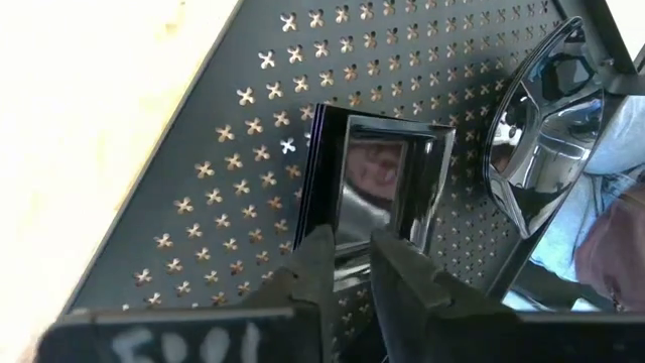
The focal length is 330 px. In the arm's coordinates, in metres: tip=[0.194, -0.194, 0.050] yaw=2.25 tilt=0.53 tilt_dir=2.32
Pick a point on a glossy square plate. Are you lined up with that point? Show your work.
Glossy square plate: pixel (378, 182)
Spot straight below the gripper: (300, 202)
Gap right in the image ≈ 0.027 m
Gap up in the image ≈ 0.010 m
Image right, in the arm's axes = (cos(yaw), sin(yaw)) = (cos(2.25), sin(2.25)) = (-0.628, 0.778)
Image up, in the arm's axes = (-sin(yaw), cos(yaw)) = (-0.778, -0.628)
Move = gap right × image right + gap up × image up = 0.027 × (-0.628, 0.778) + 0.010 × (-0.778, -0.628) = (-0.025, 0.015) m
Target = tip + move = (0.194, -0.194) + (-0.025, 0.015) = (0.169, -0.179) m
Length of the move = √((-0.025)² + 0.015²) = 0.029 m
Lined up (within 0.02 m)? 0.029 ≥ 0.02, so no
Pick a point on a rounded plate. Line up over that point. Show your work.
Rounded plate: pixel (550, 120)
Spot straight below the gripper: (300, 202)
Gap right in the image ≈ 0.130 m
Gap up in the image ≈ 0.032 m
Image right, in the arm's axes = (cos(yaw), sin(yaw)) = (cos(2.25), sin(2.25)) = (-0.628, 0.778)
Image up, in the arm's axes = (-sin(yaw), cos(yaw)) = (-0.778, -0.628)
Move = gap right × image right + gap up × image up = 0.130 × (-0.628, 0.778) + 0.032 × (-0.778, -0.628) = (-0.107, 0.081) m
Target = tip + move = (0.194, -0.194) + (-0.107, 0.081) = (0.087, -0.113) m
Length of the move = √((-0.107)² + 0.081²) = 0.134 m
Lined up before moving (within 0.02 m)? 0.134 ≥ 0.02, so no
